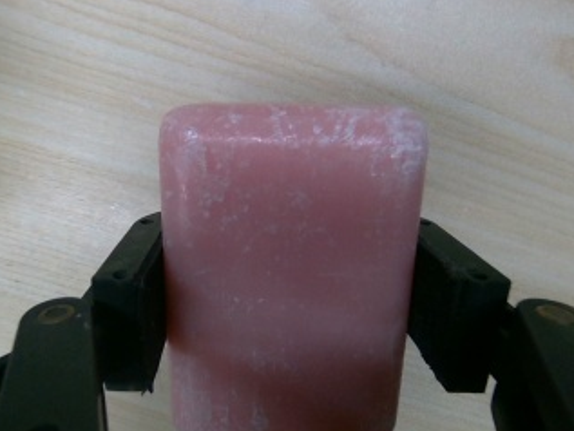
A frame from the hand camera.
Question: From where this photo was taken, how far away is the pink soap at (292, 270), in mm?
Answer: 76 millimeters

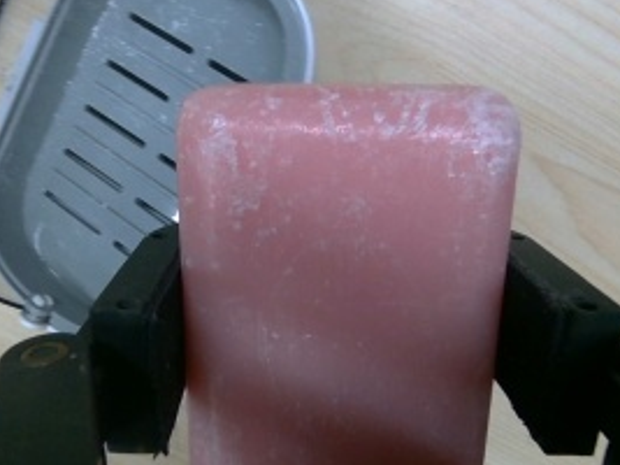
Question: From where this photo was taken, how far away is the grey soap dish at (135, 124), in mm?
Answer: 159 millimeters

